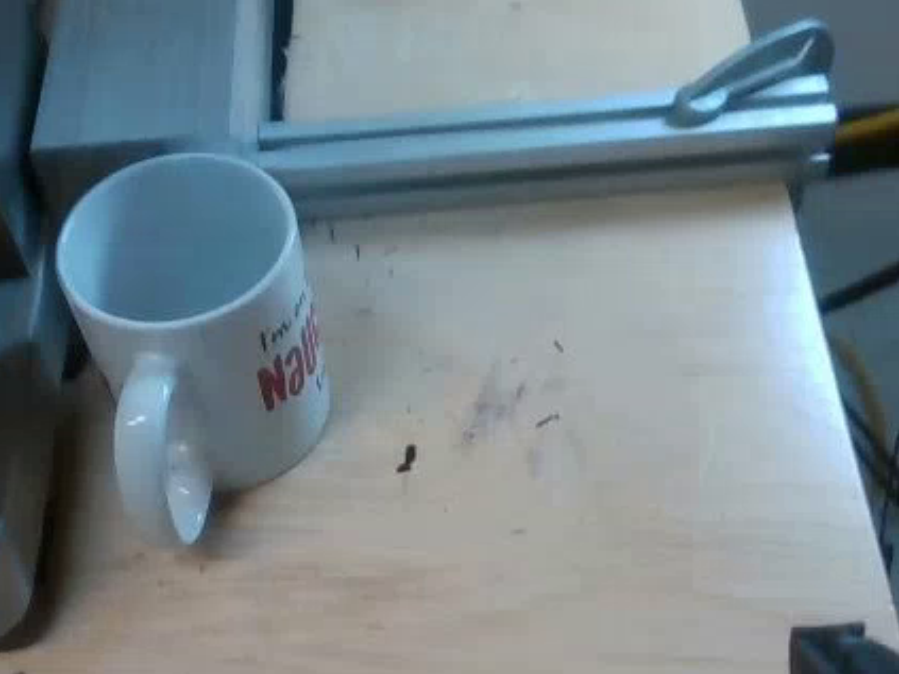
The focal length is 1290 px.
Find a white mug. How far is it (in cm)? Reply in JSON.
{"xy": [200, 324], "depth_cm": 41.4}
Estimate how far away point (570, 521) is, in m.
0.469
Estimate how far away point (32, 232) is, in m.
0.493
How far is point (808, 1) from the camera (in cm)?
143.1
